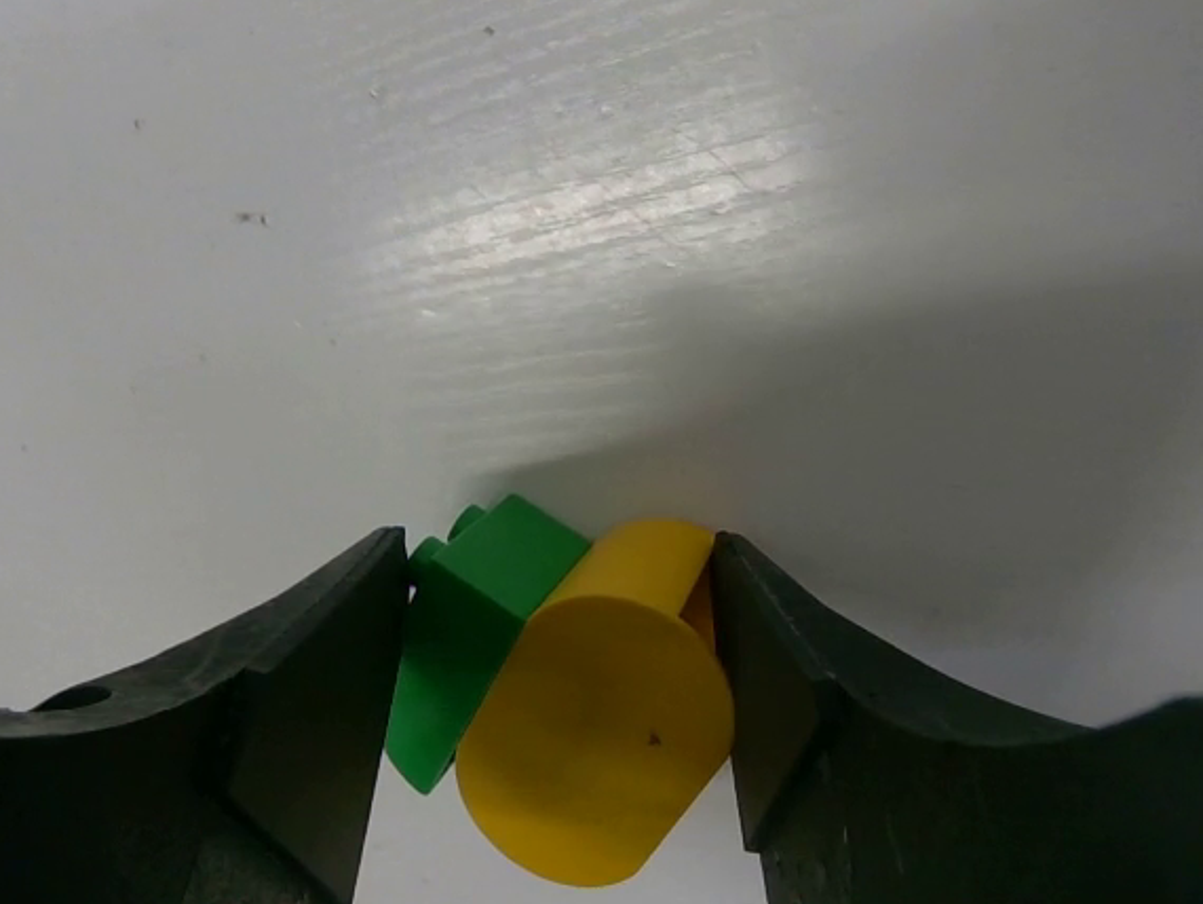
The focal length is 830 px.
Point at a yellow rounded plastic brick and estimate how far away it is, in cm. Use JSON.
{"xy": [600, 729], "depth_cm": 13.4}
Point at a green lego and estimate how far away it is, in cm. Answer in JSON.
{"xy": [482, 579], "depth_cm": 14.2}
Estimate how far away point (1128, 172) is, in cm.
11.8
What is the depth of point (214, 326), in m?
0.174
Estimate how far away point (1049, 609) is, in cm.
13.9
